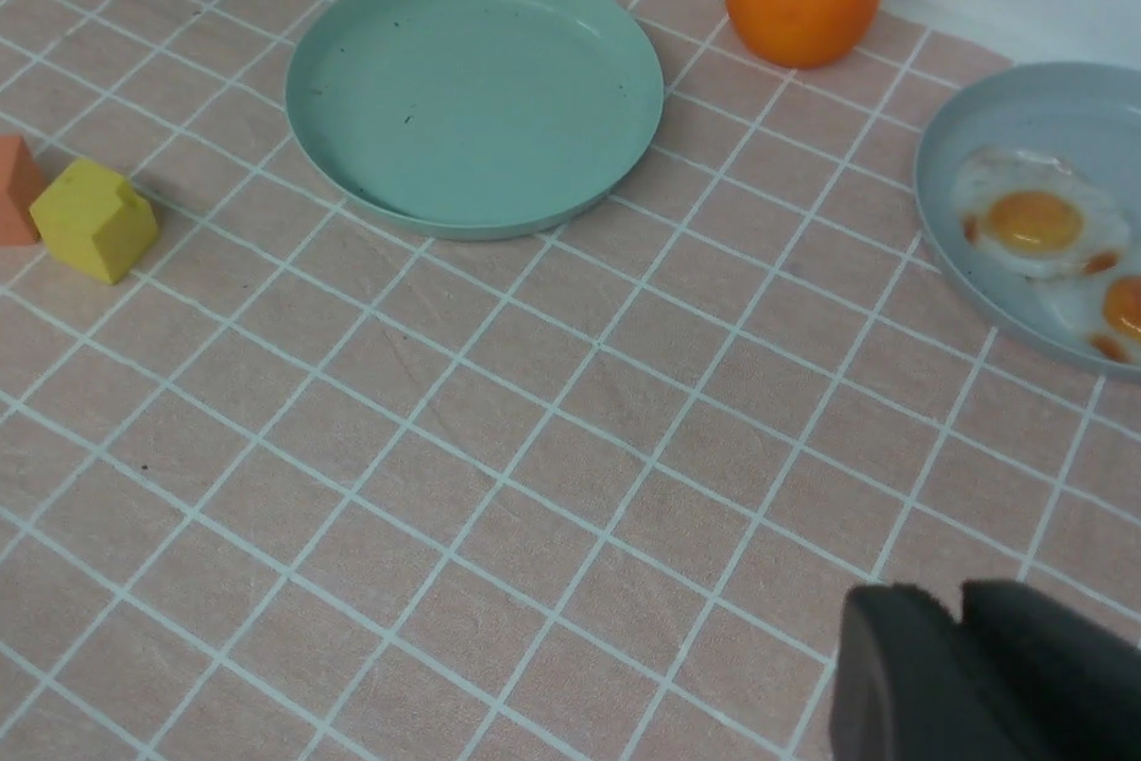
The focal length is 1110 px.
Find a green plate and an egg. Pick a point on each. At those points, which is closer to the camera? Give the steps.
Green plate: pixel (476, 83), depth ≈ 58.2 cm
Egg: pixel (1042, 218), depth ≈ 51.7 cm
Depths: 51.7 < 58.2
Closer to the camera: egg
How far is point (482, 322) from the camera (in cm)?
50.3
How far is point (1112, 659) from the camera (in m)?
0.093
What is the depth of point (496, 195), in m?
0.541
